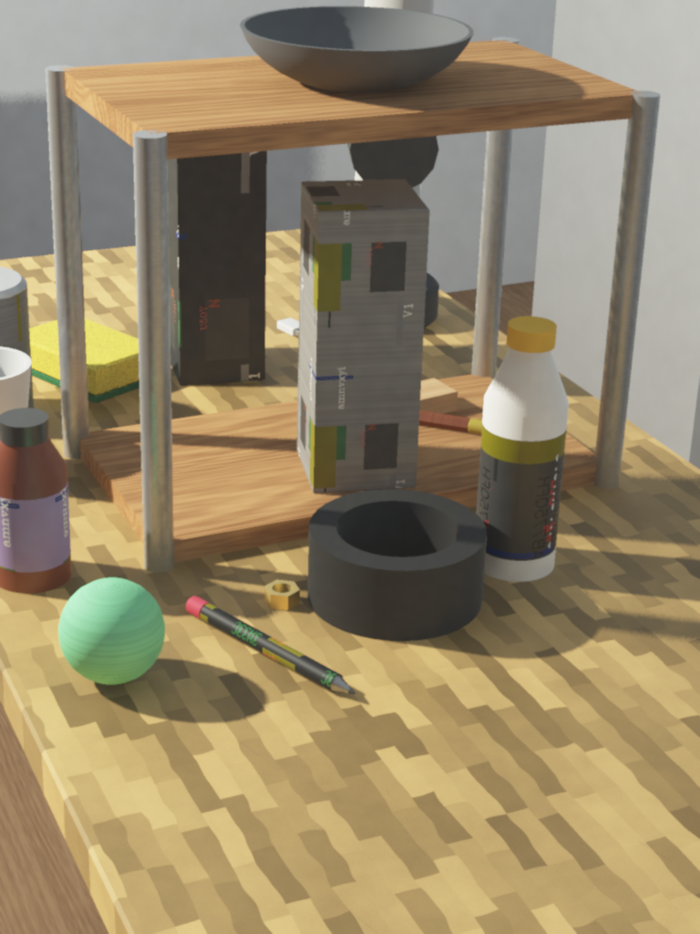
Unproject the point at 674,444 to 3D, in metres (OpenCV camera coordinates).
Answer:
(0.584, -0.040, 3.074)

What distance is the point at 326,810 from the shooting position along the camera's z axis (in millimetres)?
869

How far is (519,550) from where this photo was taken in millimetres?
1084

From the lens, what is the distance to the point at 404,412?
115.2 cm

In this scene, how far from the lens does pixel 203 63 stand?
3.800ft

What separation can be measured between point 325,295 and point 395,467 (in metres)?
0.136

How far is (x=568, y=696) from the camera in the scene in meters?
0.972

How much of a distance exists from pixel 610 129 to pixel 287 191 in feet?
3.594

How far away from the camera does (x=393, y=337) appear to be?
1.127 meters

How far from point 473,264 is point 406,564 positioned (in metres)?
3.375

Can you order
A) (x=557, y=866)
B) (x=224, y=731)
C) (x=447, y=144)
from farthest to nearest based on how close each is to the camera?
(x=447, y=144)
(x=224, y=731)
(x=557, y=866)

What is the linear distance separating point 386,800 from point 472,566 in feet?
0.636

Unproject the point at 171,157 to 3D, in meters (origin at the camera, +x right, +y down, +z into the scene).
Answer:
(-0.104, -0.180, 0.992)

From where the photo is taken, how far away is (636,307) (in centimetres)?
116.9

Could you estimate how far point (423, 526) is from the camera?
108.8 centimetres

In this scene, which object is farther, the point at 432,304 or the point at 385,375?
the point at 432,304

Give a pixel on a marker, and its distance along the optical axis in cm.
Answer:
(268, 646), 99.5 cm

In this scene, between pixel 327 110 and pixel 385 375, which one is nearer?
pixel 327 110
